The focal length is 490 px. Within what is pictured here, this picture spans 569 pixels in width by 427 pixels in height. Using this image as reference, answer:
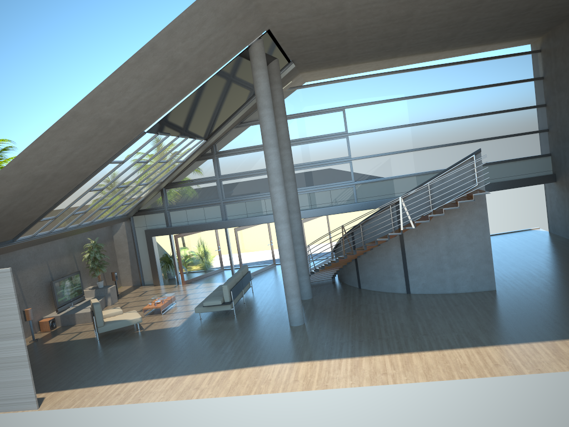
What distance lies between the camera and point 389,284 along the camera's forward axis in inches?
542

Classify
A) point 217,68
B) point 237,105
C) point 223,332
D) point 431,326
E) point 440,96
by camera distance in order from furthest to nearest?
point 440,96 > point 237,105 > point 223,332 > point 217,68 > point 431,326

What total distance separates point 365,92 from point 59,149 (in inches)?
439

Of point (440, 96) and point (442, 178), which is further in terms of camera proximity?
point (440, 96)

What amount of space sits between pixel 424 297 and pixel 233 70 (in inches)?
300

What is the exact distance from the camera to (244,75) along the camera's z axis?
13302 mm

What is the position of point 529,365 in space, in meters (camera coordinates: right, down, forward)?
(4.10, 2.54, 8.26)

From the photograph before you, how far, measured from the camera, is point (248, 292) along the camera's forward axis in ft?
53.5

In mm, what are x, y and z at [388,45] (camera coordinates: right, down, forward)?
(3185, -5150, 15147)

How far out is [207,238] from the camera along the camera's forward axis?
20213 mm

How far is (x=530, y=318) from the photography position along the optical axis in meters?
10.3

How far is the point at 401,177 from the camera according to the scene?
17.8m

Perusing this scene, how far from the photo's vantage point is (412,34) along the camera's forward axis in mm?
14159

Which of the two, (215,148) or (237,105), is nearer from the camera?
(237,105)

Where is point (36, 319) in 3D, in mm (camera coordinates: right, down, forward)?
(-7651, 3282, 15197)

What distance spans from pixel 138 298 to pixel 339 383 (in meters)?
11.2

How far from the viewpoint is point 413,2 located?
1112 centimetres

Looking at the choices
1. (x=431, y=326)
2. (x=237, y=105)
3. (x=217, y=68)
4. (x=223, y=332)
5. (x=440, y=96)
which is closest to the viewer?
(x=431, y=326)

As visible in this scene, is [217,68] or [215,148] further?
[215,148]

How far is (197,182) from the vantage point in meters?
18.8

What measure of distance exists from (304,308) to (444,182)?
5.01 m

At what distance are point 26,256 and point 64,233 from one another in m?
1.29

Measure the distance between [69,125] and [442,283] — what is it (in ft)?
31.6
